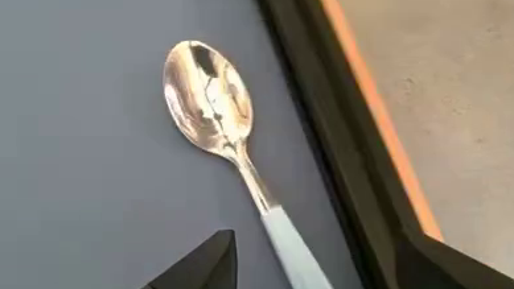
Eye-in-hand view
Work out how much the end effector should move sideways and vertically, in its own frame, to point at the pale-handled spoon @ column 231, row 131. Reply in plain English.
Go 23 millimeters to the left and 21 millimeters up.

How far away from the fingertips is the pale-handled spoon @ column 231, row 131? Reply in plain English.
About 57 millimeters.

